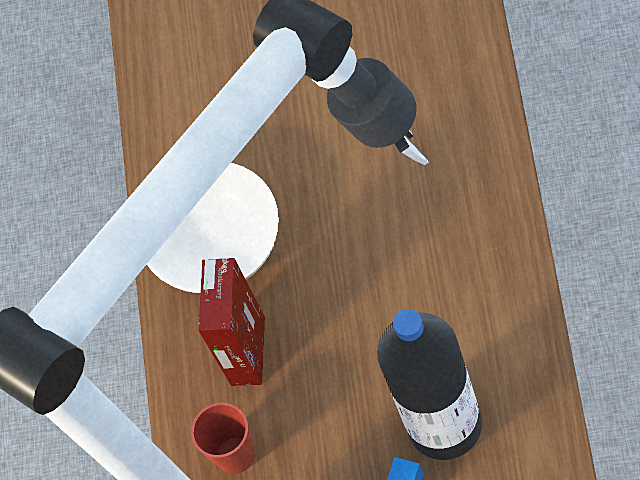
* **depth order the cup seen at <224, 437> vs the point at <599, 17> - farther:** point at <599, 17>
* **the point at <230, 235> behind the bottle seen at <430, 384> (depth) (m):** 0.38
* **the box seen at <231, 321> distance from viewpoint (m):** 2.46
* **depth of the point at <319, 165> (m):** 2.72
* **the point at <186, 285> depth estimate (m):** 2.65
